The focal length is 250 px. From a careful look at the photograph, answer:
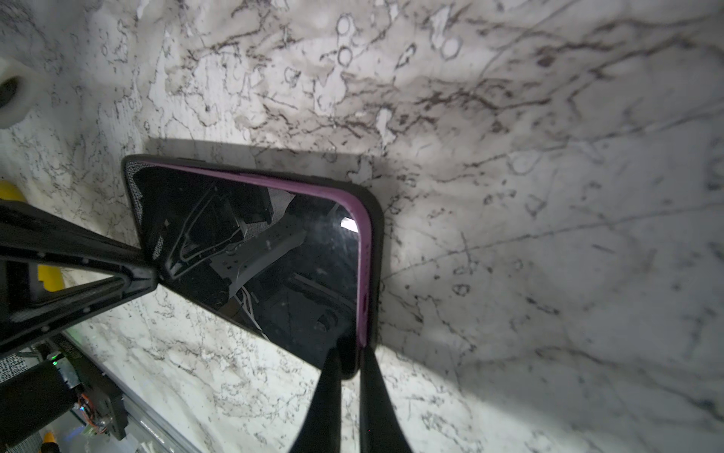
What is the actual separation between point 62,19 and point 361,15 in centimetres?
20.1

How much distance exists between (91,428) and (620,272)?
1.710ft

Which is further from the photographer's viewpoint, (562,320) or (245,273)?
(245,273)

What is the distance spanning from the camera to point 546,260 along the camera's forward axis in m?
0.07

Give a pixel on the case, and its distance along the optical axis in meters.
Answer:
(378, 242), 0.089 meters

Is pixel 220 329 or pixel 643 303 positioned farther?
pixel 220 329

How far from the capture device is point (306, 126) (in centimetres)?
9.6

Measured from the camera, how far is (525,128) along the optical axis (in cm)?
6.7

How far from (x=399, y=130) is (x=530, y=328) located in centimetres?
7.0

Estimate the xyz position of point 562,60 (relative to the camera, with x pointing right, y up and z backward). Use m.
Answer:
(0.051, 0.035, -0.061)

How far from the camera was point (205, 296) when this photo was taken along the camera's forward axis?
0.13 meters

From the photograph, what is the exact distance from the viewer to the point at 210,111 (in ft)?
0.38

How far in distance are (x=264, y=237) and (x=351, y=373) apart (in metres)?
0.06

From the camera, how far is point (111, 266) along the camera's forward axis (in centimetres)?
13.8

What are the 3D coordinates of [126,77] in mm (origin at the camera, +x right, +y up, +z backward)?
(-123, 72, -138)

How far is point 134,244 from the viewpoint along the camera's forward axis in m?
0.18

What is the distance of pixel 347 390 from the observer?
11.9 centimetres

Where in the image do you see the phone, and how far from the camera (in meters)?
(255, 255), 0.109 meters

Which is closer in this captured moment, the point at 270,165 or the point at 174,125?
the point at 270,165
